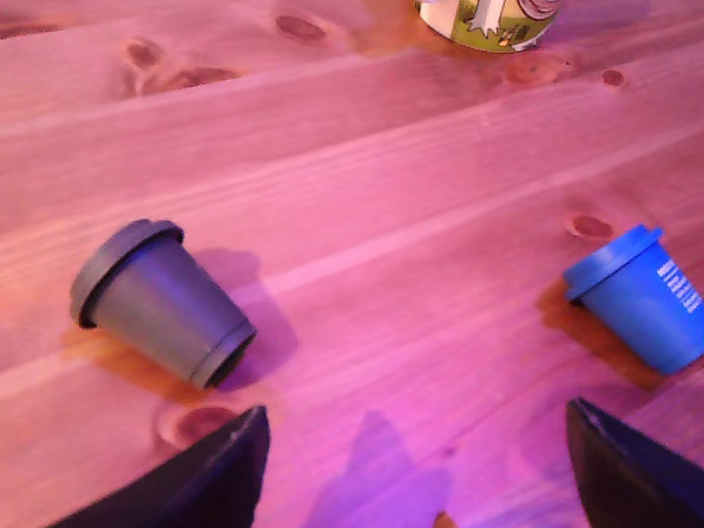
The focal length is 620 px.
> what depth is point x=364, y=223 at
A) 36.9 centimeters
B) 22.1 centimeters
B
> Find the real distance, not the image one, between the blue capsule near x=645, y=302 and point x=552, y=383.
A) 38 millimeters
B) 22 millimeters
A
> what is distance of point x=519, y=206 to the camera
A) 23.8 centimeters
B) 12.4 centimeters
A
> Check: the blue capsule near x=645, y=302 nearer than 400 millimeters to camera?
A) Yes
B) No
A
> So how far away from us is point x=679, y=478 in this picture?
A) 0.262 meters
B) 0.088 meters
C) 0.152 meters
B
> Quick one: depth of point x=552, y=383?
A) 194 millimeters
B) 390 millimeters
A
